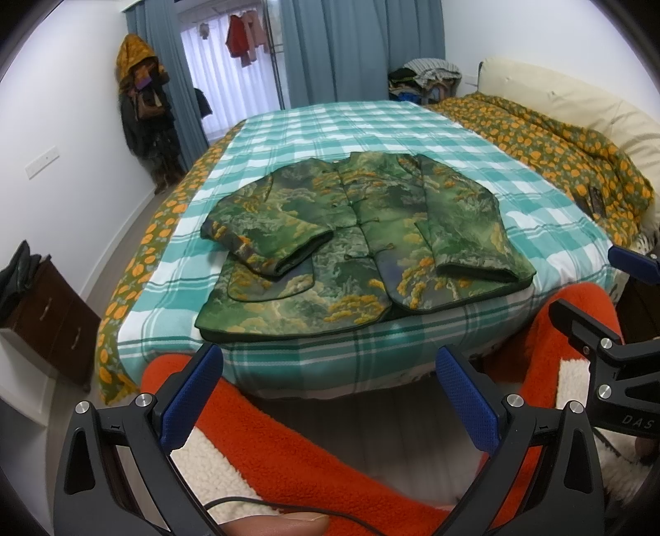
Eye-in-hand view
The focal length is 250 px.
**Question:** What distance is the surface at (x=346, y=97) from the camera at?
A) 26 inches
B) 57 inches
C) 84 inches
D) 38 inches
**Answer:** C

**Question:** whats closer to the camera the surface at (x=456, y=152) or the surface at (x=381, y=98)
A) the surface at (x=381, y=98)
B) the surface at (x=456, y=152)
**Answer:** B

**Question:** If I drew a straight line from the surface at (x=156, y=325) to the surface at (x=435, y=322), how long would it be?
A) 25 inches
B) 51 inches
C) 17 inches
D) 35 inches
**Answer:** C

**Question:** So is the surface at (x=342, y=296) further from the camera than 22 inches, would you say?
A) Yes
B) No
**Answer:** B

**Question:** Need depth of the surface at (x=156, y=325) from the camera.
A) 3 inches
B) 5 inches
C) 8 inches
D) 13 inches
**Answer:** D

